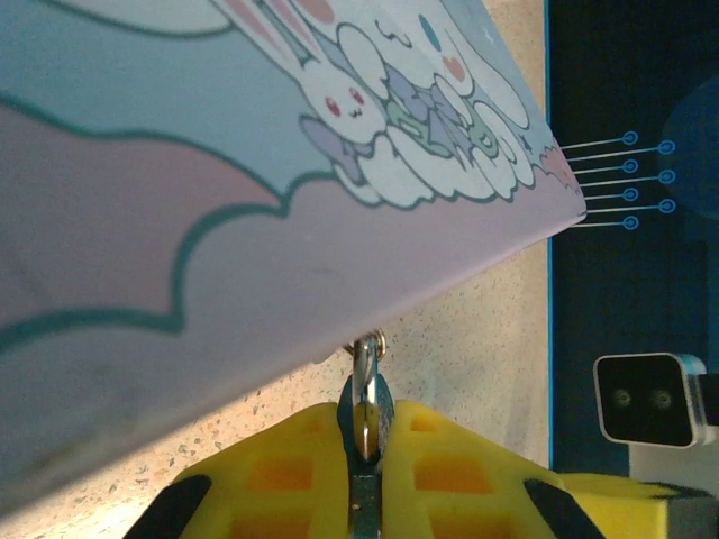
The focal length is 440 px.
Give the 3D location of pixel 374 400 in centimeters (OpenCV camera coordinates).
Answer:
(0.3, 2.3, 7.7)

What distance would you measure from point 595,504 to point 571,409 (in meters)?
0.53

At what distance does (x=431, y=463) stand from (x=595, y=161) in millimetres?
631

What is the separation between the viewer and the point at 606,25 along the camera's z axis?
581mm

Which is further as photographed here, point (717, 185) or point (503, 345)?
point (717, 185)

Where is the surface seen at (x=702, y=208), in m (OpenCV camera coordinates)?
(0.414, -0.073, 0.521)

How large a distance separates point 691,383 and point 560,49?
570 millimetres

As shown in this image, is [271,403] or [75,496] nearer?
[75,496]

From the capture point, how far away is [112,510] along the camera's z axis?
0.13 metres

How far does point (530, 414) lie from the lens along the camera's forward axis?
49.5cm

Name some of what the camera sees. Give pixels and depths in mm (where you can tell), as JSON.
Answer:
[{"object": "pale blue cartoon tin", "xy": [225, 202]}, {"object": "padlock", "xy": [366, 389], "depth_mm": 77}]

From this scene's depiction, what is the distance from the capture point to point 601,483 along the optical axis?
17.0 cm

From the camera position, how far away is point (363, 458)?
73mm

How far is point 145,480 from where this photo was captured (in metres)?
0.14

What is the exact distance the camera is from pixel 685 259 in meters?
0.53

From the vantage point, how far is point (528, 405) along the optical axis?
491mm

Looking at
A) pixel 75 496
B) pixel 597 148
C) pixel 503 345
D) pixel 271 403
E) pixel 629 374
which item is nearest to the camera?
pixel 75 496

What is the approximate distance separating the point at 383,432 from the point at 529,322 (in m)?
0.46
